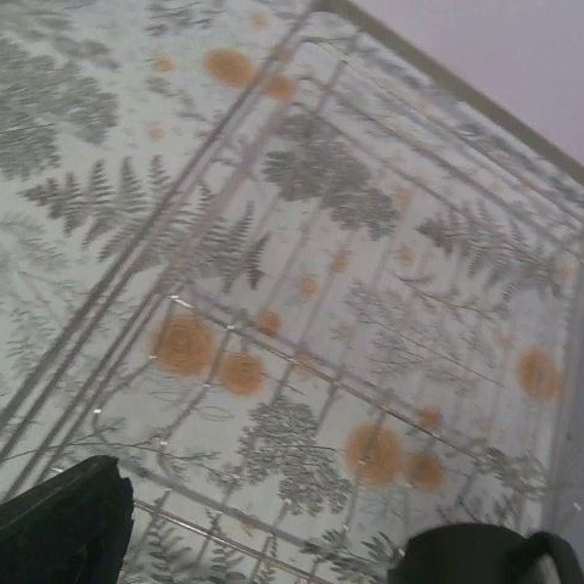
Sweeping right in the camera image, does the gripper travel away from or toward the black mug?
toward

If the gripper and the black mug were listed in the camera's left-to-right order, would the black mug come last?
yes

